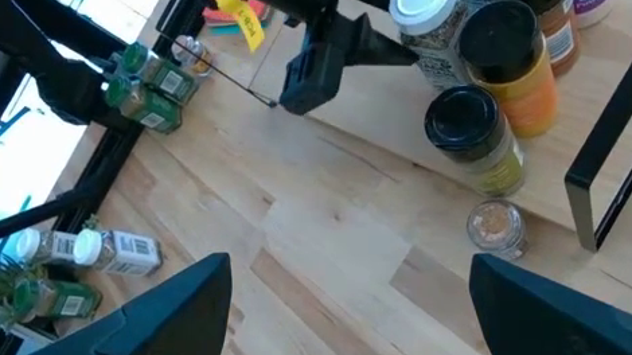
distance between the silver-lidded spice jar at pixel [428, 8] and the green-lidded jar at pixel [49, 297]: 61.8 cm
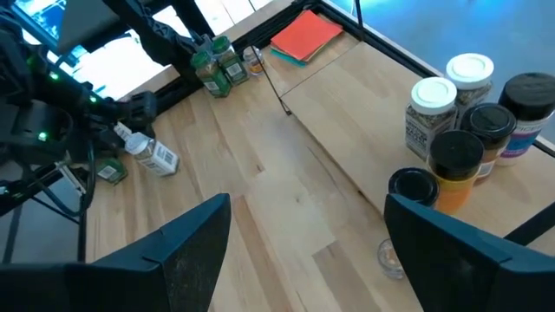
distance between the green-lidded jar at pixel [209, 72] and the green lid at pixel [220, 44]: 6.5 cm
